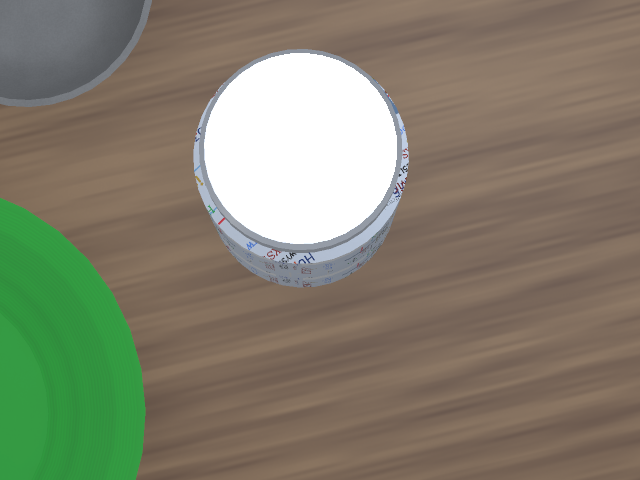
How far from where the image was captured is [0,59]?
78.8cm

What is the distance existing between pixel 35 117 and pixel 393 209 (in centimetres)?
19.6

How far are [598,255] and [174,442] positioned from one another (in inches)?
7.85

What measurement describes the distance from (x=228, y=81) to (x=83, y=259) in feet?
0.463

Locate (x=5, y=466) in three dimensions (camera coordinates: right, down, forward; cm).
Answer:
(-13.3, 9.6, 77.2)

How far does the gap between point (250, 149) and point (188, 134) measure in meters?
0.139

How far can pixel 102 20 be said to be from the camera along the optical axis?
2.595 feet

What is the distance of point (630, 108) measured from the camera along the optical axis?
79.3 cm

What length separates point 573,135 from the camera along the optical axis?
2.597 feet

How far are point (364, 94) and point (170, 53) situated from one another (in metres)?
0.162

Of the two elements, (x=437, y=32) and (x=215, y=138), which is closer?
(x=215, y=138)

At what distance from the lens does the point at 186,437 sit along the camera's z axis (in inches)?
30.59

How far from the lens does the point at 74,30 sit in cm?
79.2

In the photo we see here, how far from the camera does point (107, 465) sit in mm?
760

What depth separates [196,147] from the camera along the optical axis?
67.5 centimetres

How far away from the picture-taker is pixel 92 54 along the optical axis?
2.575 feet

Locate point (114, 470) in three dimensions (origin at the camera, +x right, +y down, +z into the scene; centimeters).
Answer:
(-8.6, 9.6, 75.9)

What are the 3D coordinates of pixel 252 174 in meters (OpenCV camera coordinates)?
(-0.024, -0.024, 0.655)

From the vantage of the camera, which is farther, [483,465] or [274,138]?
[483,465]

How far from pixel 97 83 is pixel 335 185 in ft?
0.509
